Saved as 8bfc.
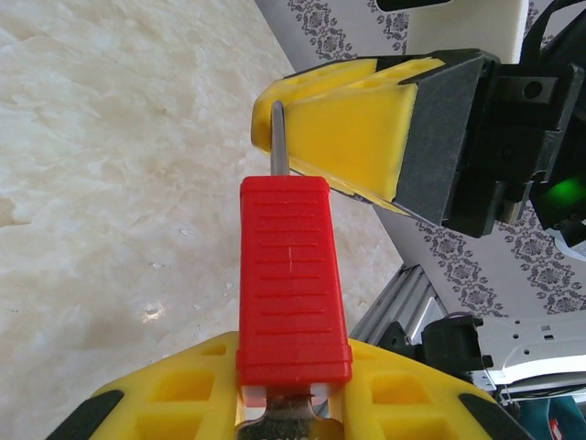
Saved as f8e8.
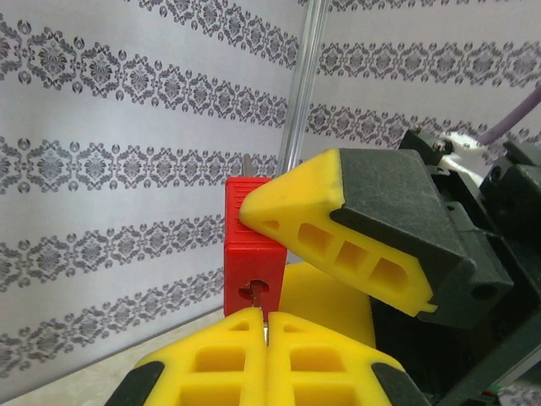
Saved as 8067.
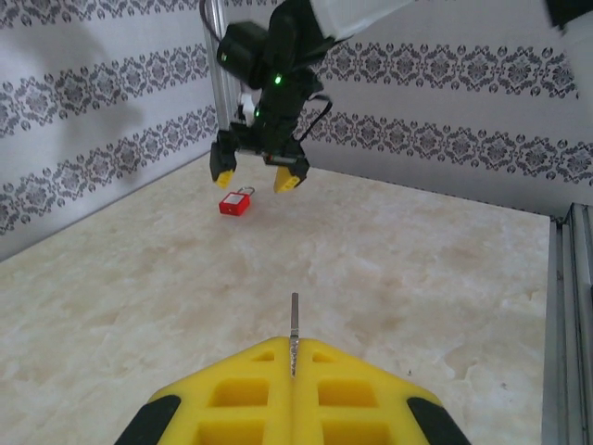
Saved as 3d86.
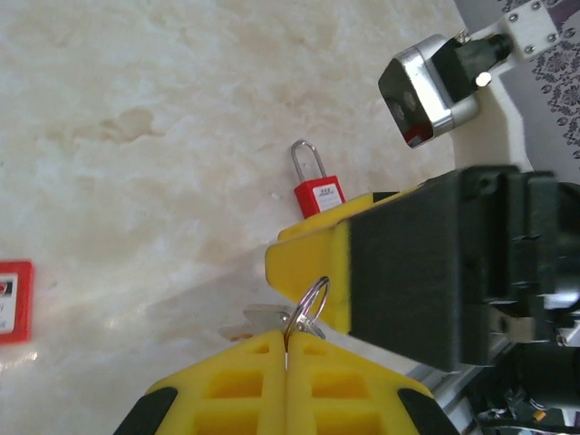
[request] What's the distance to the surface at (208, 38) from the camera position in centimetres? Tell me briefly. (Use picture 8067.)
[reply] 79.2 centimeters, roughly.
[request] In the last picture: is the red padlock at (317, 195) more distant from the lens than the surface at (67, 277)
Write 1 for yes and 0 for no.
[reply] 1
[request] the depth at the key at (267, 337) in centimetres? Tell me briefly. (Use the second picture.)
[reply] Close to 7.6 centimeters.
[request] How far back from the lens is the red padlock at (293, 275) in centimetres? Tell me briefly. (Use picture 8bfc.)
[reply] 7.1 centimeters from the camera.
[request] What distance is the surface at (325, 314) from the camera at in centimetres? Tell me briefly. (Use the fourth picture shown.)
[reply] I'd say 11.2 centimeters.
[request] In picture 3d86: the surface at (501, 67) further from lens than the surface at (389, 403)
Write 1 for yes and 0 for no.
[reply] 1
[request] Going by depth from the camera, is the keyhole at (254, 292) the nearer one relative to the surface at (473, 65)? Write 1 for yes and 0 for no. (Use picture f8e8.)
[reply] 1
